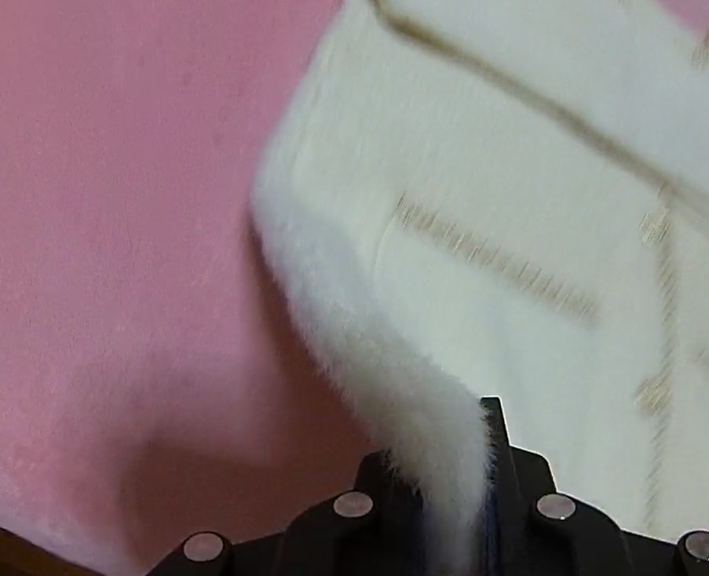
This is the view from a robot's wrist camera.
**distance from camera to the spot at pixel <64, 421>? No need to be exact.**
0.20 meters

**Please estimate how far the spot at pixel <64, 421> lies from the spot at pixel <527, 307>. No need to be exact.**
0.26 meters

**Is the spot at pixel <665, 240> more than 0.78 meters from where the picture was taken? Return a boolean.**
false

**Is the spot at pixel <527, 307> out past 0.6 meters from the camera? Return a boolean.**
false

**Tell me the distance from the viewpoint to the spot at pixel <577, 153>. No need to be exact.**
0.30 meters

**does the spot at pixel <384, 107> sit further than 0.58 meters away from the lens
Return a boolean.**
false

**Roughly how far is the spot at pixel <577, 153> from the spot at pixel <305, 416> in the actual scene? No need to be exact.**
0.25 meters

**I'd like the distance from the camera to the spot at pixel <305, 416>. No need to be exact.**
0.23 meters

